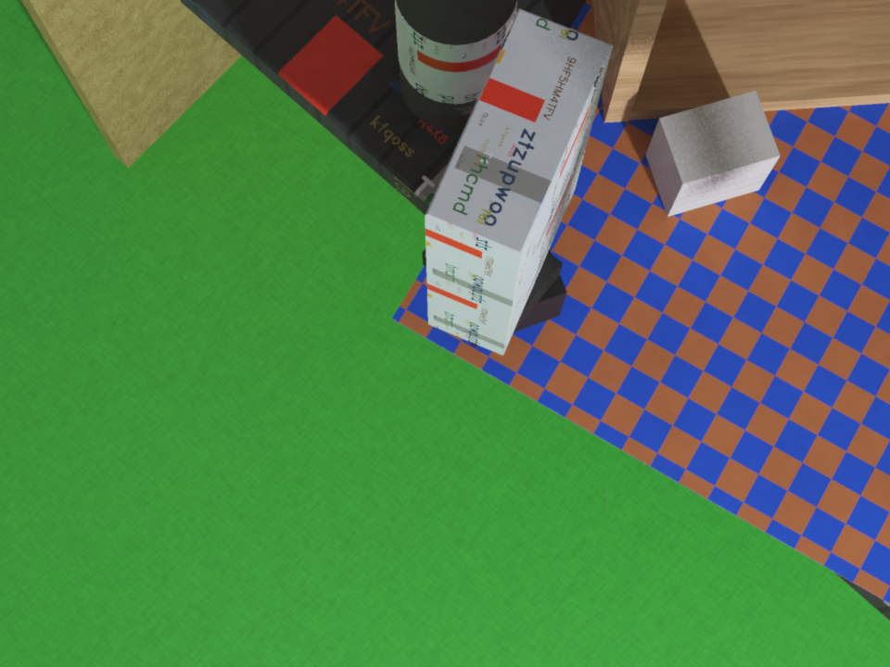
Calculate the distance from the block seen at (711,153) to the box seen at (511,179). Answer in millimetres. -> It's about 236 millimeters.
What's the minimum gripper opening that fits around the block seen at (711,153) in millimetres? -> 69 millimeters wide.
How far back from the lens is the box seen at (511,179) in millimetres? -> I'd estimate 584 millimeters.
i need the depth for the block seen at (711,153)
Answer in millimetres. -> About 790 millimeters from the camera.
